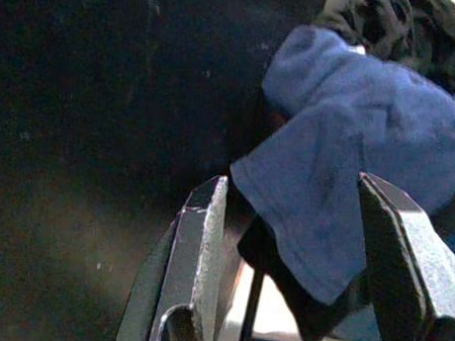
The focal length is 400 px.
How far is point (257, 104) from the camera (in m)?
0.38
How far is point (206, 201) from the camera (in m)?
0.09
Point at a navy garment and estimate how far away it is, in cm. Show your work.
Position in the image: (363, 113)
Endpoints: (258, 214), (417, 74)
Span in the image = sqrt((417 - 258)^2 + (214 - 74)^2) = 212 px
Actual span: about 16.1 cm
Distance = focal length * actual span / span in the image = 400 * 16.1 / 212 = 30.4 cm
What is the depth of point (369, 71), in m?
0.30
